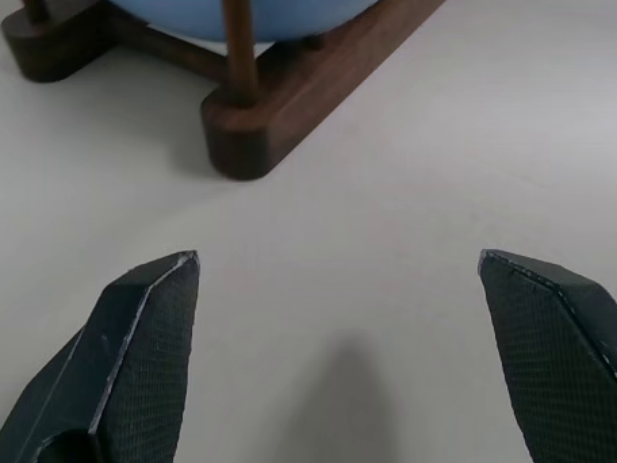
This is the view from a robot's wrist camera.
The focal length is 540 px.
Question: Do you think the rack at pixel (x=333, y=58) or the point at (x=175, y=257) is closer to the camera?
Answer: point at (x=175, y=257)

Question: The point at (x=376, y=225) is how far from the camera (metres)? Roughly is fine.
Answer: 0.16

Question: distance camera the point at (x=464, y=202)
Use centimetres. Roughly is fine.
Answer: 16

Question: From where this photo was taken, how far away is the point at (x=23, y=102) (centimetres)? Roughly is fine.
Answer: 20

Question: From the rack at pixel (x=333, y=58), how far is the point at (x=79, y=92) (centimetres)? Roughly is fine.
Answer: 10

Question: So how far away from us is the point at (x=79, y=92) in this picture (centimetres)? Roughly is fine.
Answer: 20

